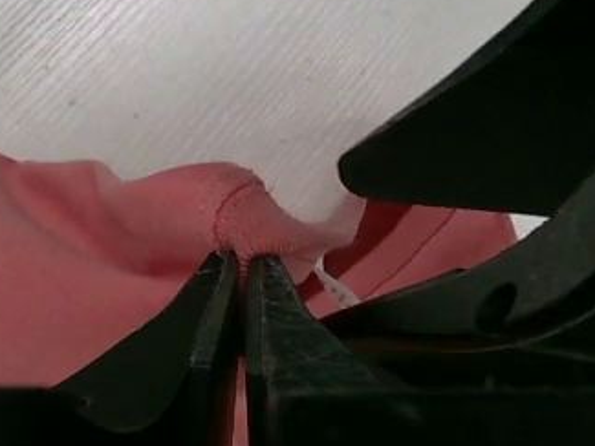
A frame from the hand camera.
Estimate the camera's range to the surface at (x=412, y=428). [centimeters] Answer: about 3.3 centimeters
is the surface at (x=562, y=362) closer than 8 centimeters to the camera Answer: no
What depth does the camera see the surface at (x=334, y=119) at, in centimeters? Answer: about 33.6 centimeters
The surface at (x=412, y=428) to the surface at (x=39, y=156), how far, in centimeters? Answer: about 30.0 centimeters
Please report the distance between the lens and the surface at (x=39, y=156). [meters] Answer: about 0.306 meters
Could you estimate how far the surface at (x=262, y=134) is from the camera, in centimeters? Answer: about 32.9 centimeters
